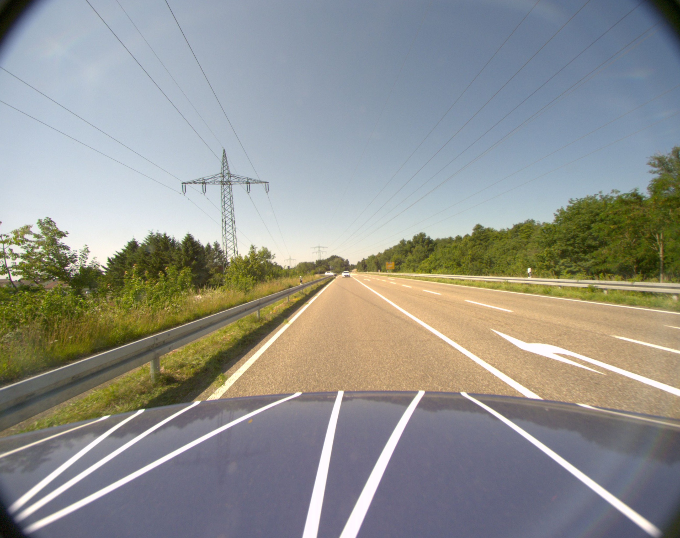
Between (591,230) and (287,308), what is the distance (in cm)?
2388

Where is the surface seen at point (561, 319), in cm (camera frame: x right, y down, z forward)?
(676, 147, 734)

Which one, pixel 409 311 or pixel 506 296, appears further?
pixel 506 296

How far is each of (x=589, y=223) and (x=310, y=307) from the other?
22.5 metres

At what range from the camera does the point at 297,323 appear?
7794 mm

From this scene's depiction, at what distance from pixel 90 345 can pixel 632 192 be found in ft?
82.1

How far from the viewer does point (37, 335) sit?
4.79 metres

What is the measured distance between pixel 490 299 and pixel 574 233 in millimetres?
13790

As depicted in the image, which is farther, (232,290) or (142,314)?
(232,290)

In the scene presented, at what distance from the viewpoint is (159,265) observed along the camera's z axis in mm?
52669

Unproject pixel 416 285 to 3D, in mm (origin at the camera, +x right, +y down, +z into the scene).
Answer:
(7464, 1377, 23785)

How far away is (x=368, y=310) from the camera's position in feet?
32.2

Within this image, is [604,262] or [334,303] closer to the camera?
[334,303]

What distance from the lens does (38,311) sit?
5.58 meters

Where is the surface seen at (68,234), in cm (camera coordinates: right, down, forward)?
(-1431, -195, 1252)

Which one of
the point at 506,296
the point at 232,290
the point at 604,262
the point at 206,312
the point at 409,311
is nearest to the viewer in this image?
the point at 409,311

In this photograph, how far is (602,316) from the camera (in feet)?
24.4

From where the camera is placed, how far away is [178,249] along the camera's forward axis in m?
52.8

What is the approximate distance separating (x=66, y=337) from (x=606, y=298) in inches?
656

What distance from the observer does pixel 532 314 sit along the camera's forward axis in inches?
326

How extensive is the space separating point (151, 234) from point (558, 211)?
249 feet

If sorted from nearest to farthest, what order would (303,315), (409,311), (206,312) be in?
(303,315) → (409,311) → (206,312)

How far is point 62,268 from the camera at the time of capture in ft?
39.8
